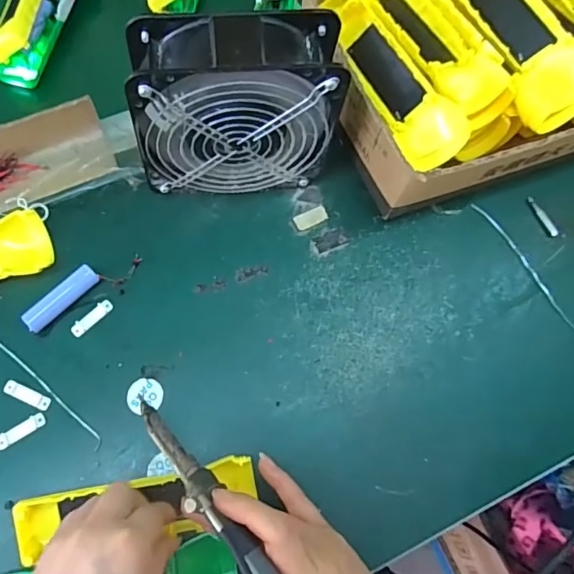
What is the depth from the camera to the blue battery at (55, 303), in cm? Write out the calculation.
Edges: (26, 327), (94, 271)
True span across the view ≈ 7.1 cm
Span in the image = √((94 - 26)² + (327 - 271)²) = 88 px
Focal length ≈ 500 px
Distance = focal length · true span / span in the image = 500 · 7.1 / 88 = 40.3 cm
